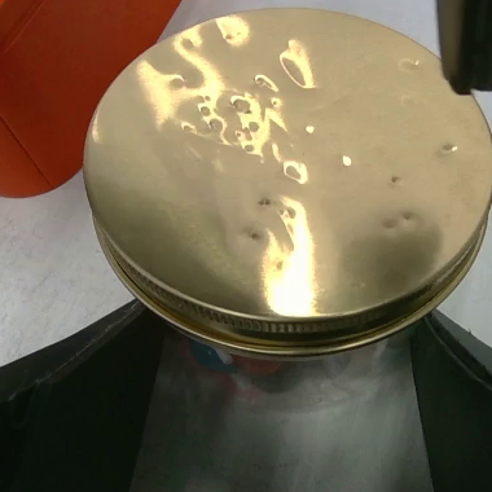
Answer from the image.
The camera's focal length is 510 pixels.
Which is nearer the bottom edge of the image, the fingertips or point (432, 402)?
point (432, 402)
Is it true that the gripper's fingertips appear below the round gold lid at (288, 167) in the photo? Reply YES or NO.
YES
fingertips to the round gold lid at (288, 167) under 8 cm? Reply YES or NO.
YES
